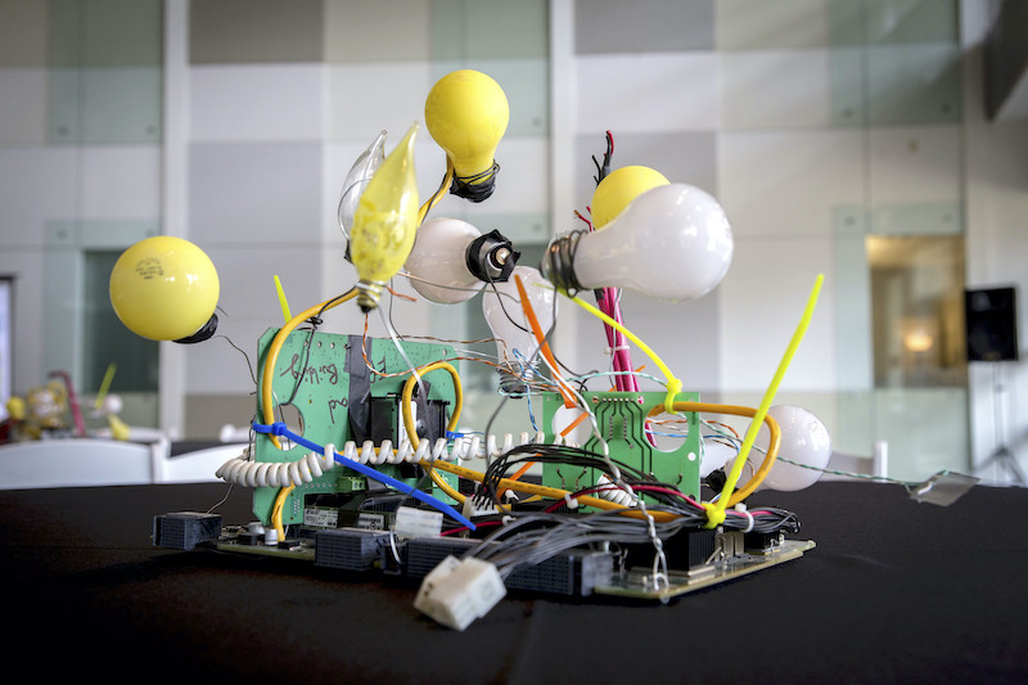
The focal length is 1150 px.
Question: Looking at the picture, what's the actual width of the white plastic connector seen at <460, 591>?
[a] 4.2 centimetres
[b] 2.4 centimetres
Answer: a

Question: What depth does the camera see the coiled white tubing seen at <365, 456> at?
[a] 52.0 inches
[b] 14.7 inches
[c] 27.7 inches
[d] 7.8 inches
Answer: c

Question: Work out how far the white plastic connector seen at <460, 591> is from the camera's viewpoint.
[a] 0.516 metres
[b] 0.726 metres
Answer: a

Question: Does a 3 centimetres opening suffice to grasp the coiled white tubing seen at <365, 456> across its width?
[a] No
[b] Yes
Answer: b

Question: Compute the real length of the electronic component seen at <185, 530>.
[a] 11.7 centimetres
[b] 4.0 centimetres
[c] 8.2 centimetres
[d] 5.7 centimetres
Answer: b

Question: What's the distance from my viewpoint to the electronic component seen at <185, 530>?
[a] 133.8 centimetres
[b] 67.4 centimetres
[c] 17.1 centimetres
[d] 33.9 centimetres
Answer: b

